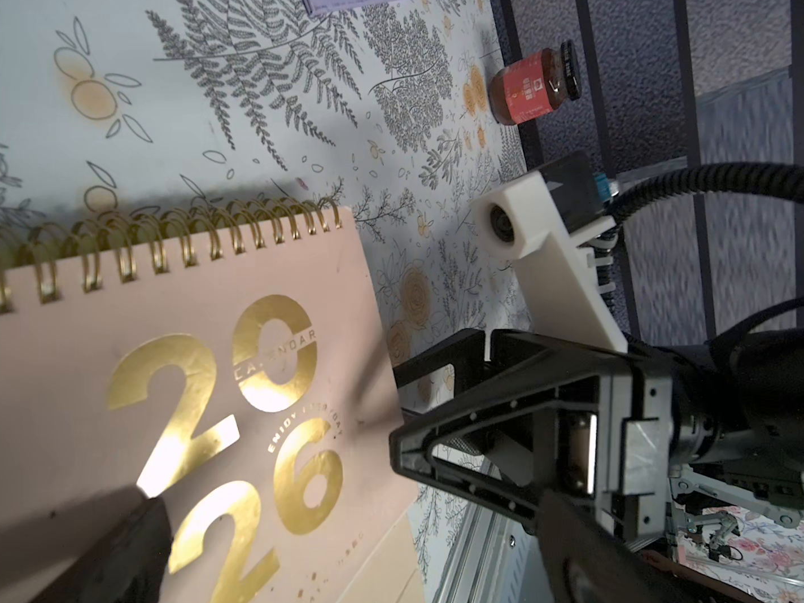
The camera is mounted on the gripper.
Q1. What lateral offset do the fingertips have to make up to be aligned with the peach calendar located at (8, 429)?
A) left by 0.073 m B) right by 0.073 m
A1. A

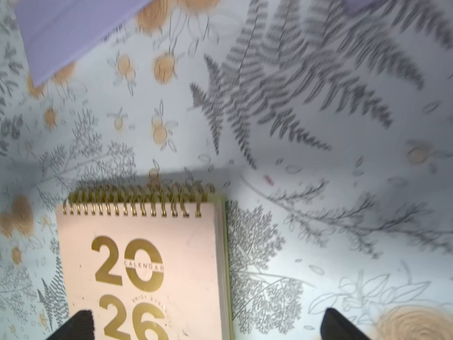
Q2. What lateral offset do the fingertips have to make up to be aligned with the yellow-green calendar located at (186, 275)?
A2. Left by 0.012 m

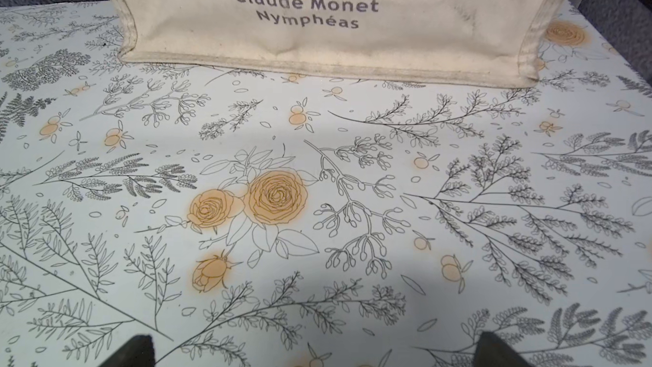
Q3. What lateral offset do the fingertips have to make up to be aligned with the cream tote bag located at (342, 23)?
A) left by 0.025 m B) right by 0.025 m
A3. B

